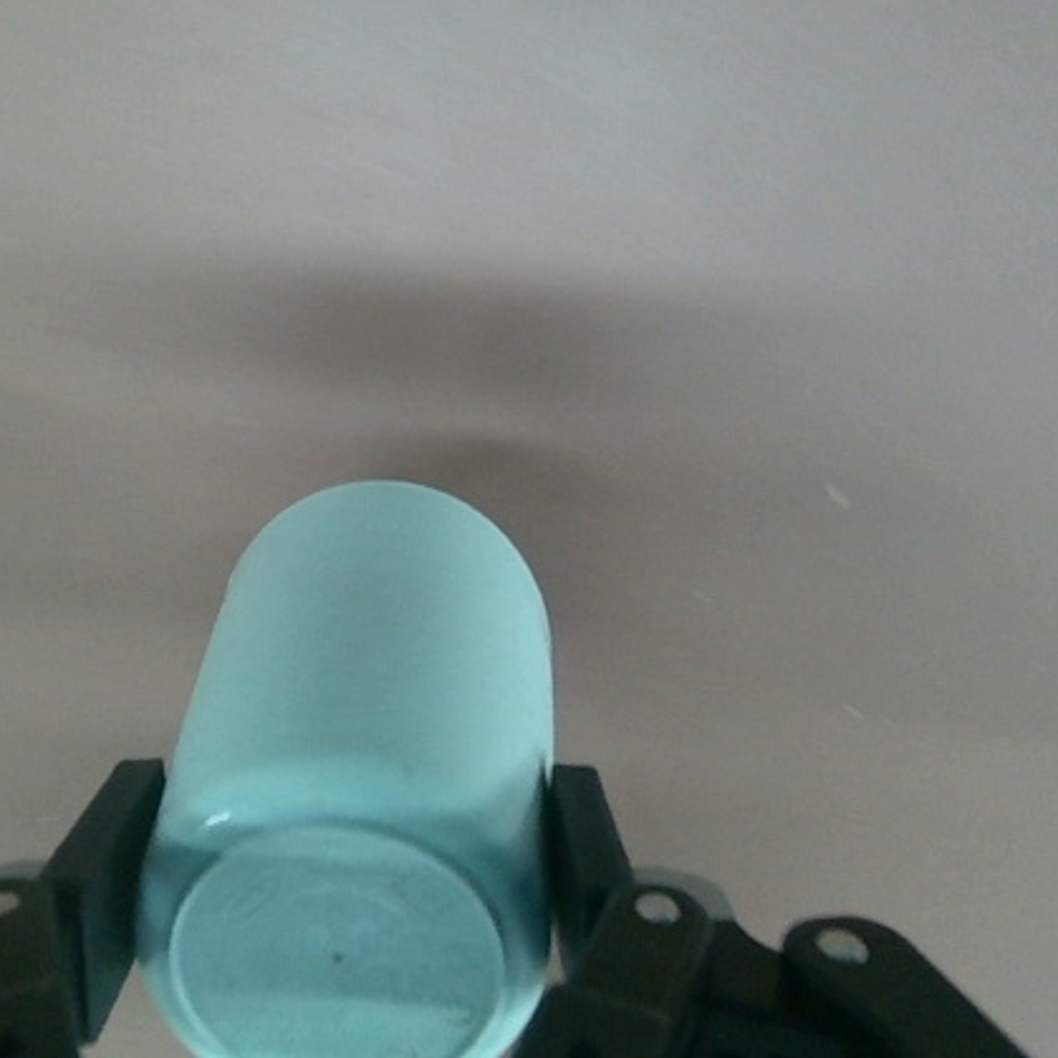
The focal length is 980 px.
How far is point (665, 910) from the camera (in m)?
0.11
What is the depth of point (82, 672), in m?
0.35
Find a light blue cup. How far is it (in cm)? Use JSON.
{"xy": [347, 879], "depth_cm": 12.6}
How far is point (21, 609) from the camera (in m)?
0.35
